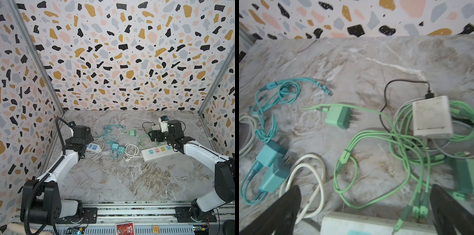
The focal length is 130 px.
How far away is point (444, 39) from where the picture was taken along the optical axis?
297 millimetres

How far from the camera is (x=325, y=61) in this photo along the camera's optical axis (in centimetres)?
40.4

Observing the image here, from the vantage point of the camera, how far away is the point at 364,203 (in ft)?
0.72

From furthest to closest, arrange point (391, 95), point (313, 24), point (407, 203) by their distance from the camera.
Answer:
point (313, 24) > point (391, 95) > point (407, 203)

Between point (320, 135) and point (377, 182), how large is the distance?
156 millimetres

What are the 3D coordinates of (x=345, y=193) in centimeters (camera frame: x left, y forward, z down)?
(1.9, 23.5, 12.5)

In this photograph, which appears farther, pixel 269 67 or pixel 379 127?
pixel 269 67

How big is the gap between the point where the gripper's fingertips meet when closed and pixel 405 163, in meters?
0.14

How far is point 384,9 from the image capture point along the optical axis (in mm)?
333

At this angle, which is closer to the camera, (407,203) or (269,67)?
(407,203)

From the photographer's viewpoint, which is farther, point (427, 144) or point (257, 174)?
point (257, 174)

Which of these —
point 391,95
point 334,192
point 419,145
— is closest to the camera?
point 419,145

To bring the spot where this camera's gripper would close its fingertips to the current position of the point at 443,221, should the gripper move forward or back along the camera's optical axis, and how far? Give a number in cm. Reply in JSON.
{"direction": "back", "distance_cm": 1.7}

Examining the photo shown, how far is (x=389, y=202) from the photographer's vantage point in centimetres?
20.7

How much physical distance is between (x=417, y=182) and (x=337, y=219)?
0.433ft

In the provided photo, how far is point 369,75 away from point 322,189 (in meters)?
0.25

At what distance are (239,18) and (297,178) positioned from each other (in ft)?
2.17

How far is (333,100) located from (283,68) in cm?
25.2

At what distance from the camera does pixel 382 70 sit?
31.9cm

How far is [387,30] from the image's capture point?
375mm

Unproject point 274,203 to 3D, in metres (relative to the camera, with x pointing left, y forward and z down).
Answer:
(0.046, 0.078, 0.046)

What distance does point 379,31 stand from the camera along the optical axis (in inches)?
15.26

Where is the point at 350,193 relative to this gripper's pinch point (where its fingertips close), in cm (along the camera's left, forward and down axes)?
(1.6, 13.7, 7.4)

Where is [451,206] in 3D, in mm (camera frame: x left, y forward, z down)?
(-53, 69, 46)

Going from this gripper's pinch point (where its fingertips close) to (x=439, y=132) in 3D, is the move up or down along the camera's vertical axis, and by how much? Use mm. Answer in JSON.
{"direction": "up", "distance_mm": 30}

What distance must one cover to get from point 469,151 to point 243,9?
2.594ft

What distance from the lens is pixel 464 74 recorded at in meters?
0.25
